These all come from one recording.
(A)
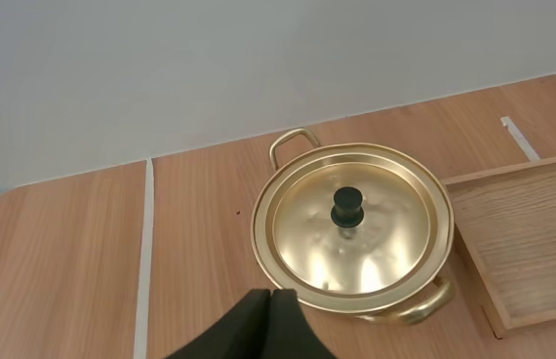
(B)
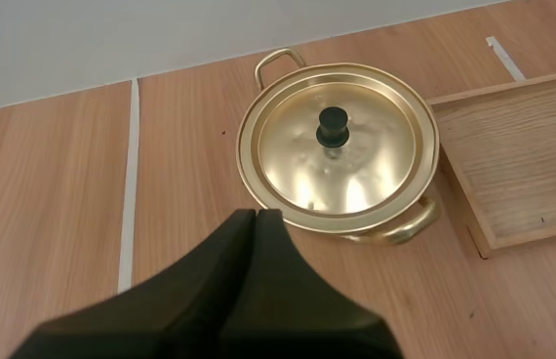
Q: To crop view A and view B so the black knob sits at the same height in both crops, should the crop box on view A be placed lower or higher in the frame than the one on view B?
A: lower
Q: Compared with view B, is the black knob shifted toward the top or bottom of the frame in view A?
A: bottom
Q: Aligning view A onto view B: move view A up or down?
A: up
